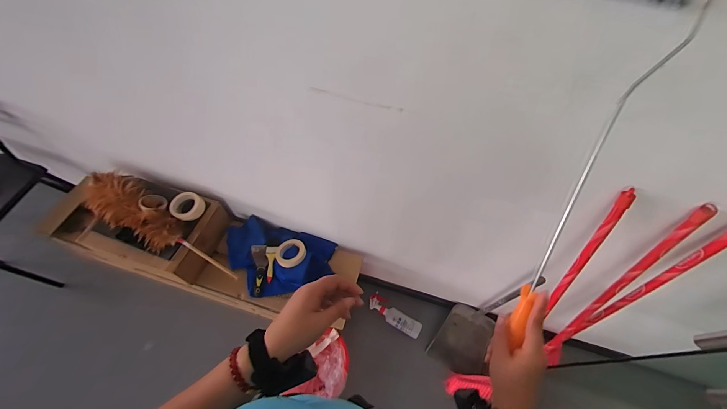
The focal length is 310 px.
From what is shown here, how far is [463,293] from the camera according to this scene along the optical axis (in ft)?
3.83

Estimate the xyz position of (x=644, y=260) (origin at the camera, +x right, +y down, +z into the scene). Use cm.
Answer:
(65.3, 13.1, 71.0)

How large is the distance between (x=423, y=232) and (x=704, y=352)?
0.75 m

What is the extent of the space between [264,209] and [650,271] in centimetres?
129.2

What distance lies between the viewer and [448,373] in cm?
138.2

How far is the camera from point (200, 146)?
1.25m

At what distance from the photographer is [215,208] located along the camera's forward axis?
1.26 metres

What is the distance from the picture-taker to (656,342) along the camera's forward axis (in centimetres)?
104.3

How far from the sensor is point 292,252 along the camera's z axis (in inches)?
49.78

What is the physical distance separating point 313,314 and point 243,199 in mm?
1074

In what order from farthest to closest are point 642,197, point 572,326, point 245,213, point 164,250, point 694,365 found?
point 245,213 → point 164,250 → point 572,326 → point 694,365 → point 642,197

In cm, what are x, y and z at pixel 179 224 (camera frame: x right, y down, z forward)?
(-71.0, 7.9, 118.1)

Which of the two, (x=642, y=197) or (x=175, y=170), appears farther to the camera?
(x=175, y=170)

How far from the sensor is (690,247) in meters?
0.66

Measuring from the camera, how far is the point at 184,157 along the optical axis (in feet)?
4.08

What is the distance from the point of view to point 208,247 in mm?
1298

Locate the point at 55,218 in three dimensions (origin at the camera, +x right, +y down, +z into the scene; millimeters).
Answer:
(-1511, 70, 1502)

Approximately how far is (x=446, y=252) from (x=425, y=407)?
2.532 feet

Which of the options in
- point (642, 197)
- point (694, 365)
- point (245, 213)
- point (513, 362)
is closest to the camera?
point (513, 362)

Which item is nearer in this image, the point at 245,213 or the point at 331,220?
the point at 331,220

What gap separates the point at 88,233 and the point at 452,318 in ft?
5.32

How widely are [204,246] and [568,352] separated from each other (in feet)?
5.39

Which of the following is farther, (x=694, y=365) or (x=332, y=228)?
(x=332, y=228)
